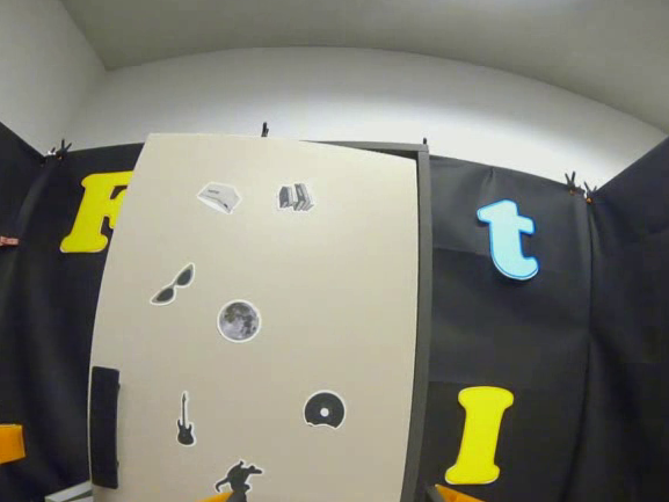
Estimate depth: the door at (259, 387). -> 31.3 centimetres
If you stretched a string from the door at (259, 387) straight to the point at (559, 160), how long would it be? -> 135.2 centimetres
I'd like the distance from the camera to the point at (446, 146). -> 116.8 centimetres
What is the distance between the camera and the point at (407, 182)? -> 41.8 centimetres
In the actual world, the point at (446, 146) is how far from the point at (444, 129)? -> 12.6 centimetres
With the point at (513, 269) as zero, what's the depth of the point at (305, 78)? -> 50.8 centimetres
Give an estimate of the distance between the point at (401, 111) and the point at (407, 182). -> 102.0 centimetres
